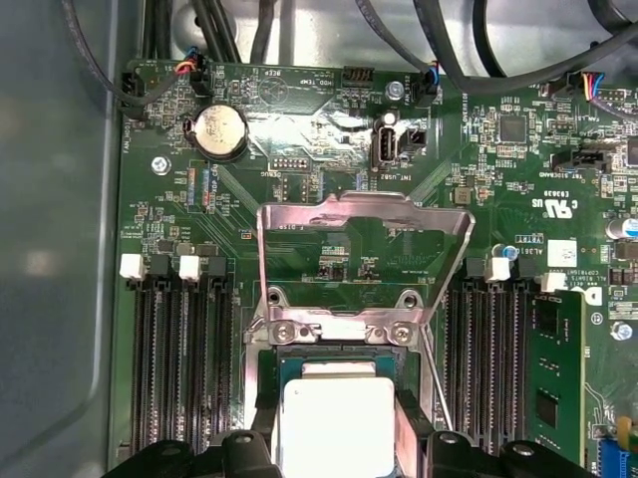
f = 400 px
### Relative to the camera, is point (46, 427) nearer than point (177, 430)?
yes

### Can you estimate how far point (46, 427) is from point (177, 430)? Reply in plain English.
About 47mm, straight-line.

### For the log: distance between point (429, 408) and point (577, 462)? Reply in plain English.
About 51mm, straight-line.

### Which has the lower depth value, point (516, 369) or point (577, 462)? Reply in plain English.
Point (577, 462), it seems.

